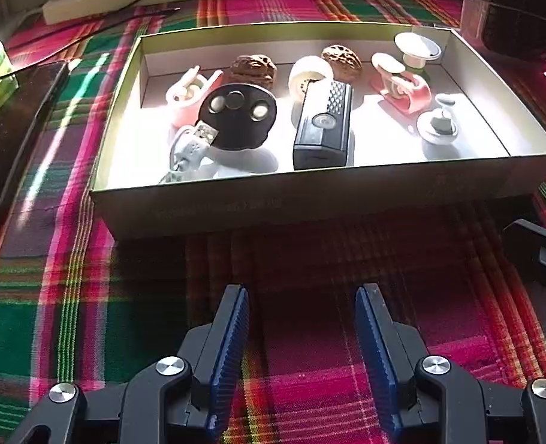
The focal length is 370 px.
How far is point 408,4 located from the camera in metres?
0.372

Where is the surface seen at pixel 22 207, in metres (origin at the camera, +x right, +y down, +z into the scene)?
(-0.149, -0.006, 0.183)

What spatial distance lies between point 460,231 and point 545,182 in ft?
0.296

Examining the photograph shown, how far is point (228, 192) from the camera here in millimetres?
150

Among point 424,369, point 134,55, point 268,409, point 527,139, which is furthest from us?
point 134,55

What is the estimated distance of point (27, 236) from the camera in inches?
6.74

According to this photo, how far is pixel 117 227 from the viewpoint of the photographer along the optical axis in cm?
15.9

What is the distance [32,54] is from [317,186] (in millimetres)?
348

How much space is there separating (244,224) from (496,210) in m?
0.139

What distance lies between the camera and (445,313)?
14.7 centimetres

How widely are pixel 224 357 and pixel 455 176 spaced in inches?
5.33

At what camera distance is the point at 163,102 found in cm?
23.0

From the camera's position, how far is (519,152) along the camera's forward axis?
0.195 metres

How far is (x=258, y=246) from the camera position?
0.552 feet

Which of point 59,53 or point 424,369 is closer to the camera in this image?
point 424,369

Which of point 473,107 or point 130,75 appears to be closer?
point 130,75

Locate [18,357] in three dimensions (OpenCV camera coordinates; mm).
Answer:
(-118, 64, 132)

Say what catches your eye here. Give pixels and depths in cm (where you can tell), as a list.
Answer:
- black ribbed remote (323, 123): 18.4 cm
- worktop (1, 333): 13.8 cm
- black round gadget (238, 117): 19.6 cm
- shallow cardboard tray (319, 191): 15.7 cm
- white USB cable (190, 147)
- white tape roll (309, 74): 21.0 cm
